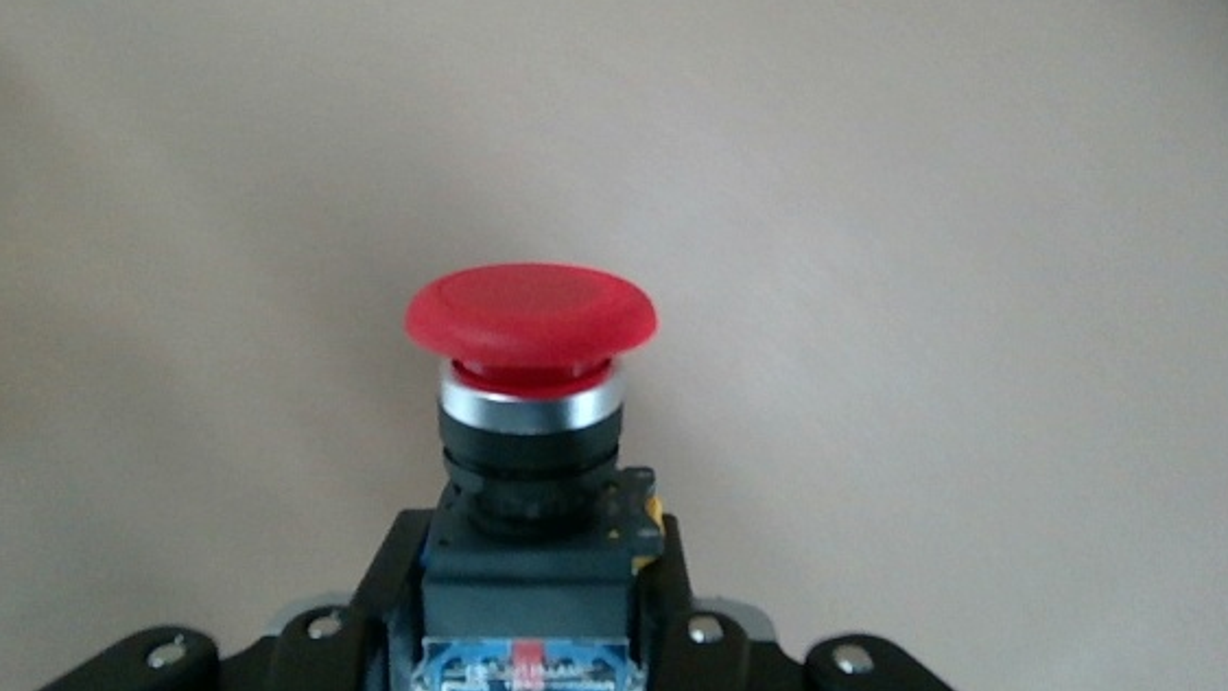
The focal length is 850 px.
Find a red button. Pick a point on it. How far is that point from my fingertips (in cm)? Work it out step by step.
Where the fingertips would meet: pixel (542, 565), depth ≈ 16.4 cm
Red button: pixel (521, 329), depth ≈ 12.3 cm
Forward = object depth - fingertip depth = 12.3 - 16.4 = -4.1 cm
Right of the fingertips ≈ 0.0 cm
Down from the fingertips ≈ -4.9 cm
Total distance = sqrt(forward^2 + right^2 + down^2) = sqrt((-4.1)^2 + 0.0^2 + (-4.9)^2) = 6.4 cm
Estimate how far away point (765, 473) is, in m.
0.37
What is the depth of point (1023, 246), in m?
0.36
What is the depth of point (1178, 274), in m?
0.36
